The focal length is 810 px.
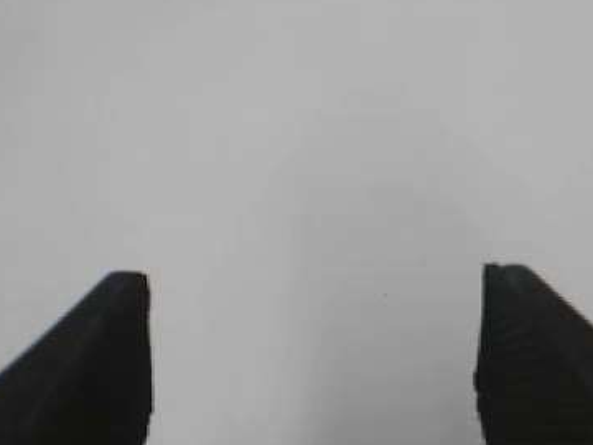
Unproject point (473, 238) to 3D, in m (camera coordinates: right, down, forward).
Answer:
(0.085, 0.008, 0.388)

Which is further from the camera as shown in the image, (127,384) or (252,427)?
(252,427)

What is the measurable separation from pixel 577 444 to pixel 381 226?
1.018 ft

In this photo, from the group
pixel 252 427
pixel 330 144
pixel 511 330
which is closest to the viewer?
pixel 511 330

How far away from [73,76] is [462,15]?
0.737ft

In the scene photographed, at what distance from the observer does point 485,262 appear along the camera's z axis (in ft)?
1.251

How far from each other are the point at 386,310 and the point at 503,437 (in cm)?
26.1

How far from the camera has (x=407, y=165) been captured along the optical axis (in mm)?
410

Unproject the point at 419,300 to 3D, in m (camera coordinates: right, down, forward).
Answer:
(0.056, 0.036, 0.372)

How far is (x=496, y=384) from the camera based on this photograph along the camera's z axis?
0.111m

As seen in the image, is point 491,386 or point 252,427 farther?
point 252,427

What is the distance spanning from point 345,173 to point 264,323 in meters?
0.090

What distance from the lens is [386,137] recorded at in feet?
1.377

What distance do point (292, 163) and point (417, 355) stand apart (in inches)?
4.61

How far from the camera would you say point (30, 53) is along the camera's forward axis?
0.457m

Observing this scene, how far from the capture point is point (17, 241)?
39.5 centimetres

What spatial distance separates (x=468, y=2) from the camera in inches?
18.45

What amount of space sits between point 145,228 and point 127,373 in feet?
0.961

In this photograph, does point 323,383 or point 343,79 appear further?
point 343,79

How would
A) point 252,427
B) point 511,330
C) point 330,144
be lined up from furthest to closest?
point 330,144 > point 252,427 > point 511,330

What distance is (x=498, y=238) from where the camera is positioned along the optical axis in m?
0.388

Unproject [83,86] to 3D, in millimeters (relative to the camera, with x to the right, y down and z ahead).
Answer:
(-117, -75, 444)

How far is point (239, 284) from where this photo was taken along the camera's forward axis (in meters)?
0.380
